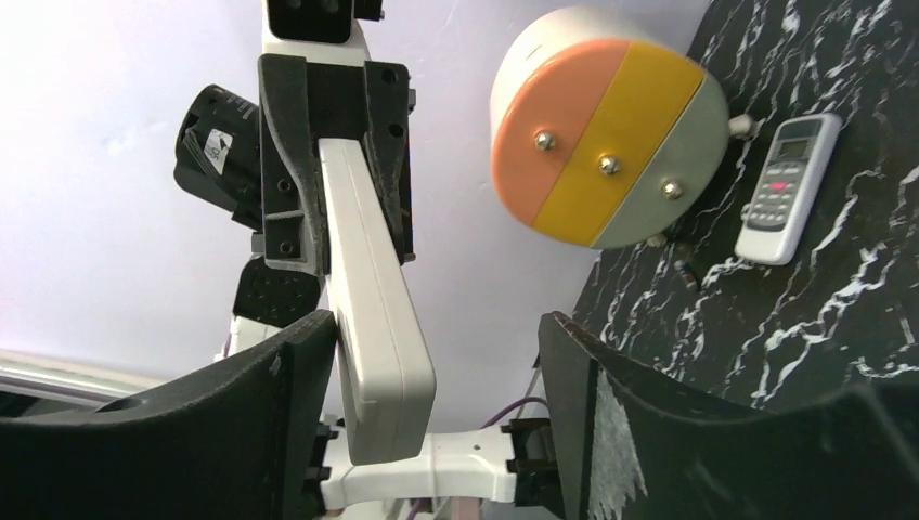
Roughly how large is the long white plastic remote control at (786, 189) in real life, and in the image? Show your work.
Physical size ≈ 13.4 cm
Edge pixels: (759, 263), (814, 115)
Apparent size = √((814 − 759)² + (263 − 115)²) = 158 px
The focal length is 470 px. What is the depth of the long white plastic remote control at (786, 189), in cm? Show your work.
Depth = focal length × physical size ÷ apparent size = 470 × 13.4 ÷ 158 = 39.9 cm
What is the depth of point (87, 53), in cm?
59.9
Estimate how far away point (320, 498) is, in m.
0.452
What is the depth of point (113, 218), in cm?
67.5
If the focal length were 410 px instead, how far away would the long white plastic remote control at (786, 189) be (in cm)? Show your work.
Depth = focal length × physical size ÷ apparent size = 410 × 13.4 ÷ 158 = 34.8 cm
